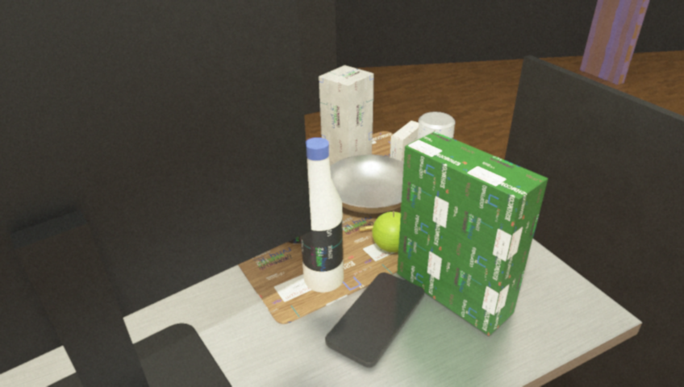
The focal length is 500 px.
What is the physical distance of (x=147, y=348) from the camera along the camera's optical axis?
0.650 meters

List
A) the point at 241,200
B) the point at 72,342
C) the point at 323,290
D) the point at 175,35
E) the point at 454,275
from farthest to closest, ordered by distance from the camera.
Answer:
the point at 323,290
the point at 454,275
the point at 241,200
the point at 72,342
the point at 175,35

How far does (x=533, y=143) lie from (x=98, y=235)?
1007 mm

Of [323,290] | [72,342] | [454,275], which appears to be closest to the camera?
[72,342]

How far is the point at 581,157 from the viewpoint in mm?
1077

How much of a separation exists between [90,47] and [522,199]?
0.439 meters

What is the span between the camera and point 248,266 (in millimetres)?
787

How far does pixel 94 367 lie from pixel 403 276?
16.85 inches

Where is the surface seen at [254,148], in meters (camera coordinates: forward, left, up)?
(0.528, 0.092, 0.047)

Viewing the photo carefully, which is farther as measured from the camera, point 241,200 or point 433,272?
point 433,272

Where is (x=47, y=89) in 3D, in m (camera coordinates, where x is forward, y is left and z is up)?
(0.386, 0.226, 0.080)

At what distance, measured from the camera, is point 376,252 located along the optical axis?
0.809 metres

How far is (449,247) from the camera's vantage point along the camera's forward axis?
2.149ft

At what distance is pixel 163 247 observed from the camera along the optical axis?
1.686 feet

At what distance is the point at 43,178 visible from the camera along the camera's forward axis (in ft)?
1.356

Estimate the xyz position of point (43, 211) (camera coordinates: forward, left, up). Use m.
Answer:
(0.426, 0.252, -0.015)

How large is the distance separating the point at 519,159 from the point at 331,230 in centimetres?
74.1

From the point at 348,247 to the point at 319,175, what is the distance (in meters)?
0.214

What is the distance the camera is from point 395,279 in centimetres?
74.6

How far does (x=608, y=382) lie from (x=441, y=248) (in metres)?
0.803

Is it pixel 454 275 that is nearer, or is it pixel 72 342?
pixel 72 342

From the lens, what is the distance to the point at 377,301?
2.330ft

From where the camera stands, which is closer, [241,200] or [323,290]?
[241,200]
